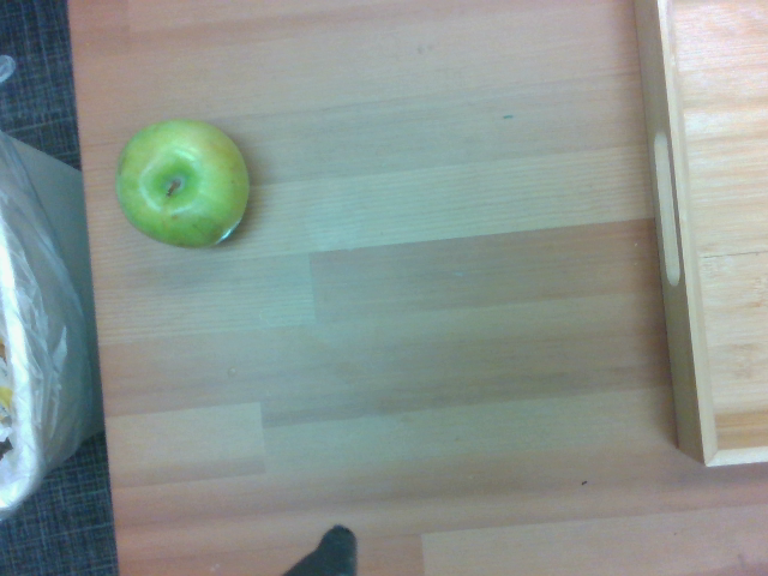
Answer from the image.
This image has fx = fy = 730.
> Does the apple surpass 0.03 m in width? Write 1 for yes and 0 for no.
1
